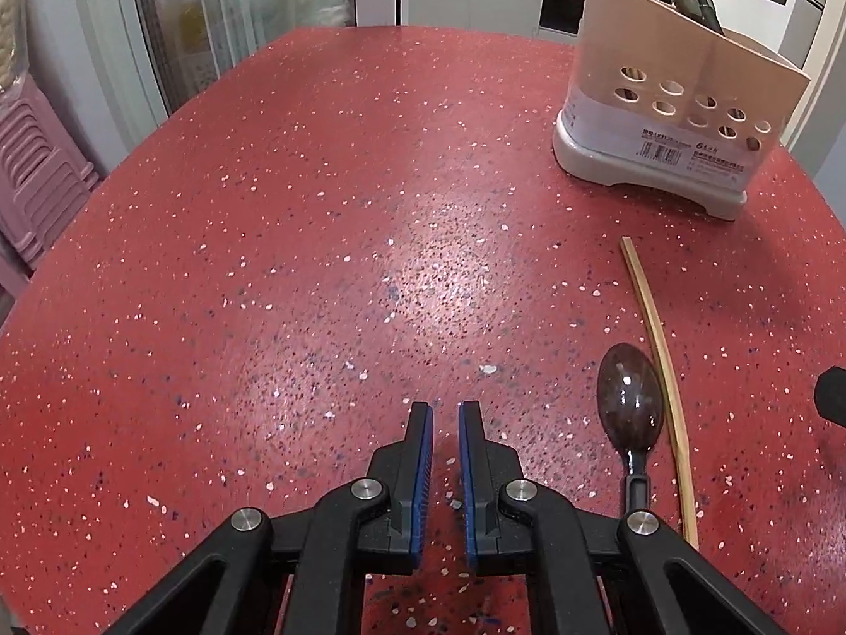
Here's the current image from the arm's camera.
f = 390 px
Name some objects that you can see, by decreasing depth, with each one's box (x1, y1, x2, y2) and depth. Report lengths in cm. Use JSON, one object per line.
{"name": "dark brown spoon", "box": [597, 343, 664, 515], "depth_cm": 14.7}
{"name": "wooden chopstick", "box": [621, 237, 698, 550], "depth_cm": 13.6}

